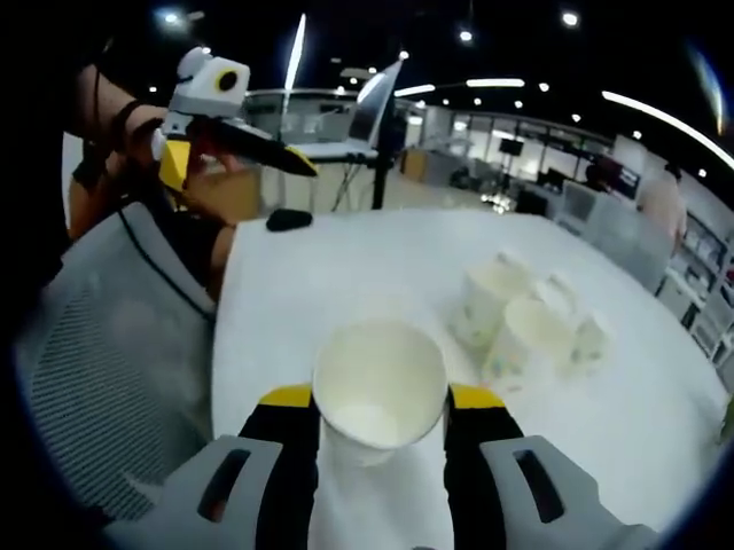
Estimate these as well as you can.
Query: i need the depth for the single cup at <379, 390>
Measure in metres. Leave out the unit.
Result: 0.097
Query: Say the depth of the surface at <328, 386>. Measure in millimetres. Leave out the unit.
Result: 93
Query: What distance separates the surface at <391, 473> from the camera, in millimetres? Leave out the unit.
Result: 135
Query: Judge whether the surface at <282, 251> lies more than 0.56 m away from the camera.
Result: no
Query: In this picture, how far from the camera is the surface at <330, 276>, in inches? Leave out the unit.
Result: 13.3
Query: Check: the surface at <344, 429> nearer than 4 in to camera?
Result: yes
